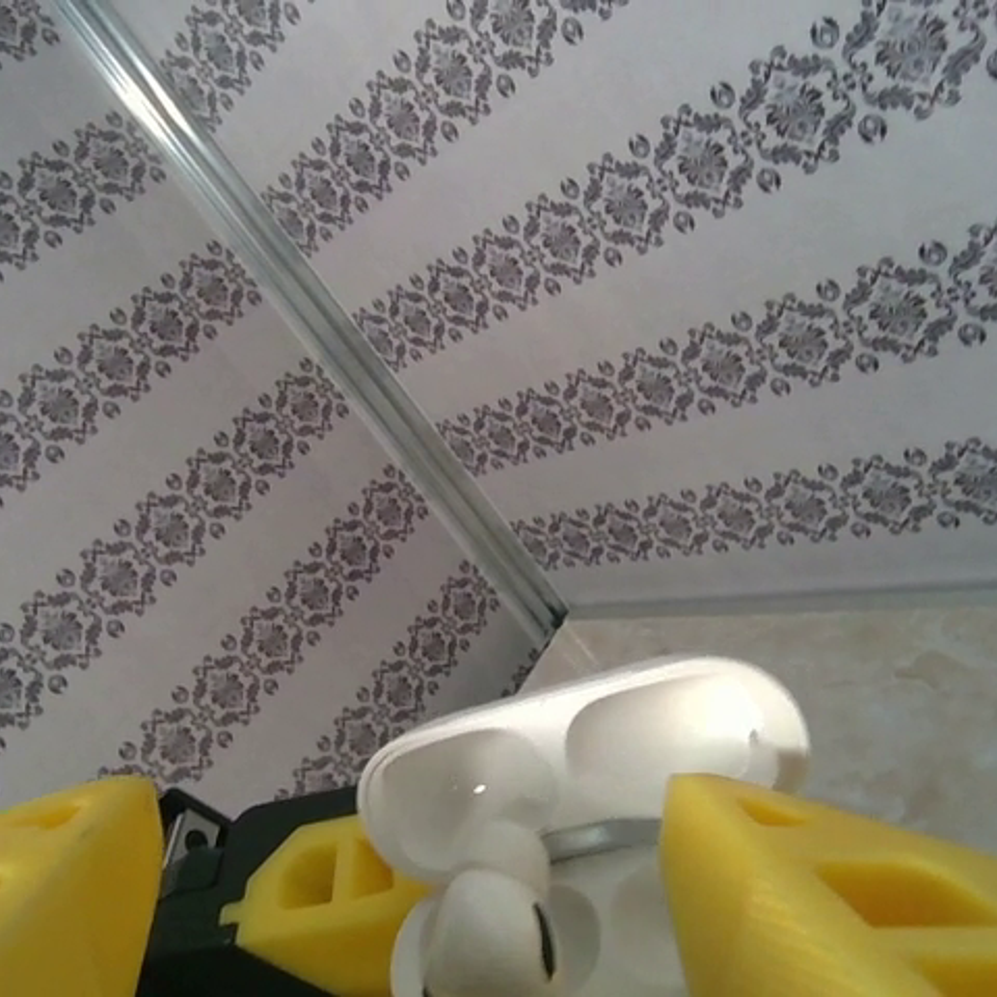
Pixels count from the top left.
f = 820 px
Fingertips: closer than 1.1 centimeters to the white earbud at column 487, row 933? no
How much does the wrist need to advance for the fingertips to be even with the white charging case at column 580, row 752 (cm)? around 1.3 centimeters
Is the white charging case on the gripper's right or left side? right
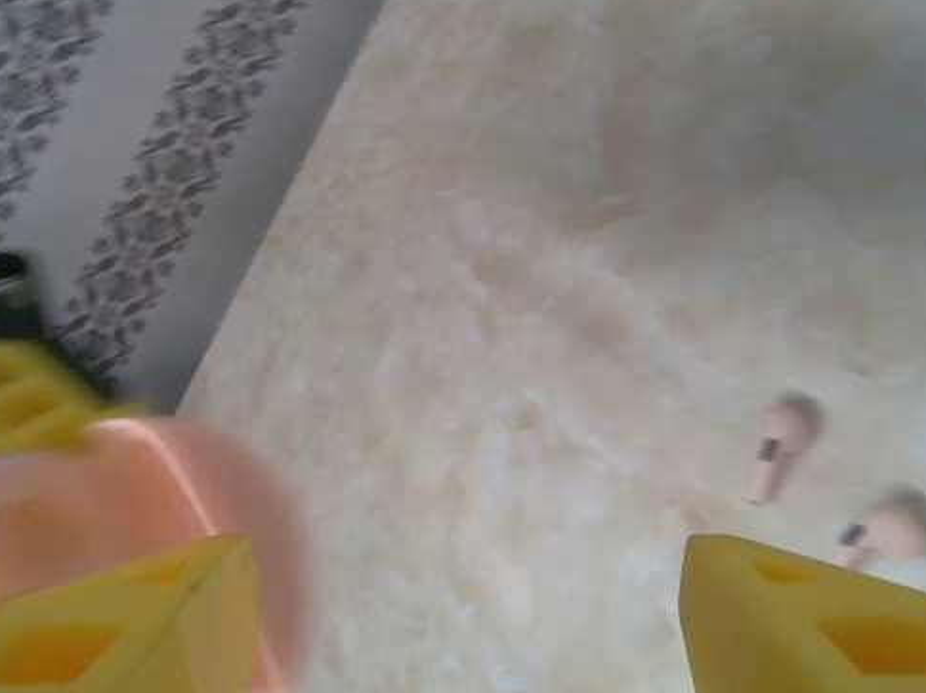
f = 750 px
Fingertips: closer than 30 centimeters to the pinkish earbud at column 896, row 529? yes
